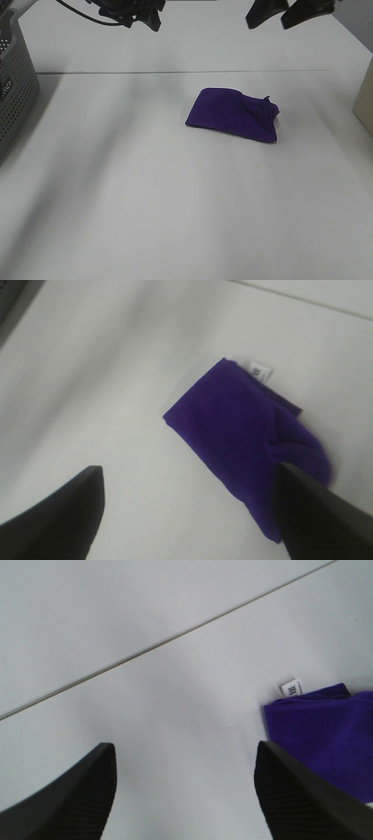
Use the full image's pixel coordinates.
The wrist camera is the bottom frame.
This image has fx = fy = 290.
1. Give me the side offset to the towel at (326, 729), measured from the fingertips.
right by 165 mm
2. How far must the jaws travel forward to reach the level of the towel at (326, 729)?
191 mm
